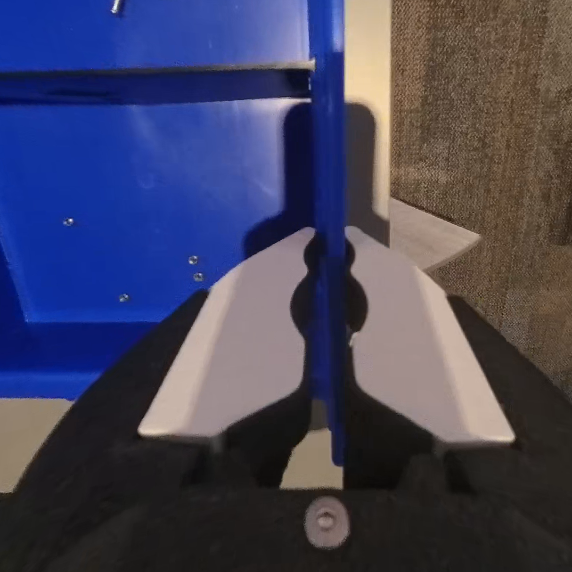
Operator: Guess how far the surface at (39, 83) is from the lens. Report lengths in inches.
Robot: 6.2 in
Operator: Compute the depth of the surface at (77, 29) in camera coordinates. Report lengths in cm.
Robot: 18.5 cm
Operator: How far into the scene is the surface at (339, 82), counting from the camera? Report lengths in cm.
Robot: 9.1 cm
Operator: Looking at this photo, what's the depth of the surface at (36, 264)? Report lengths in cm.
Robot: 24.0 cm
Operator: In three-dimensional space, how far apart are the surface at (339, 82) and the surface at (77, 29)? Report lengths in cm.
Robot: 16.2 cm
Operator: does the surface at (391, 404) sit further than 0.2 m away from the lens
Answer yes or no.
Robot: no
